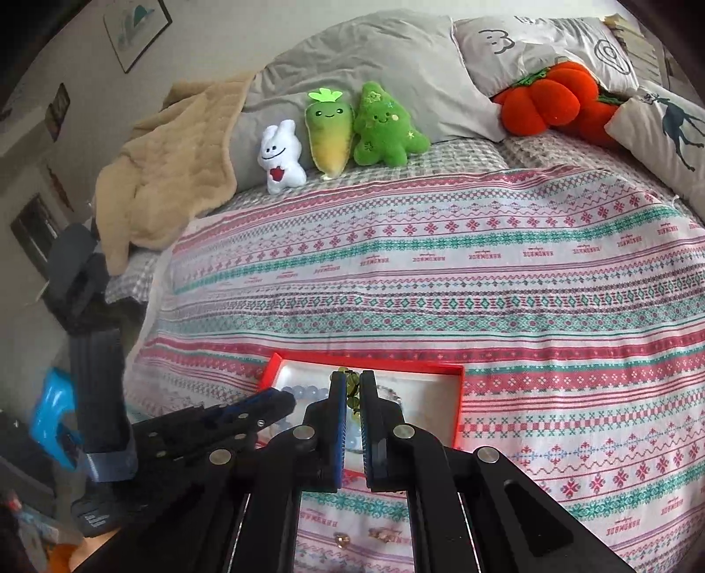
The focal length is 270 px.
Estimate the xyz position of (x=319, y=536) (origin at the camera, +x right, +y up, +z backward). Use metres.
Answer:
(-0.031, -0.204, -0.182)

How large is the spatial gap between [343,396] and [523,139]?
72.9cm

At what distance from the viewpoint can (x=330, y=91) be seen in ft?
1.67

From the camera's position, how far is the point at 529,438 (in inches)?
6.81

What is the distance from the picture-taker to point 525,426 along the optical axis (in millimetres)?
180

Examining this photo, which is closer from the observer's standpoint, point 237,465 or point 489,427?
point 237,465

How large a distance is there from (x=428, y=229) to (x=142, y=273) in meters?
0.99

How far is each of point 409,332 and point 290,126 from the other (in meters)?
0.58

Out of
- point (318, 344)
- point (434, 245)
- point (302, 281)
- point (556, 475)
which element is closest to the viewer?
point (556, 475)

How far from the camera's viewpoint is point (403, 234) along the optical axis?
0.36m

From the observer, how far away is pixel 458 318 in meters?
0.27

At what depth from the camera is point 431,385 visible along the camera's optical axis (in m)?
0.20

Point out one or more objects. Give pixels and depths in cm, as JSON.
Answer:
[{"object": "plush toys", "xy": [339, 132], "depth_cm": 51.0}, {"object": "white bunny toy", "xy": [282, 157], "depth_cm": 56.1}]

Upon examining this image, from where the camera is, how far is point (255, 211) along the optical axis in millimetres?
511

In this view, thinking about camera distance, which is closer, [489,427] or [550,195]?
[489,427]

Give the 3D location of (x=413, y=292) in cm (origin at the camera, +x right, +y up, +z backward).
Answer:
(7.0, 2.0, -31.4)

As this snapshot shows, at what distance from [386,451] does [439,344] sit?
0.634 feet

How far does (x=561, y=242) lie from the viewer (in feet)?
0.86
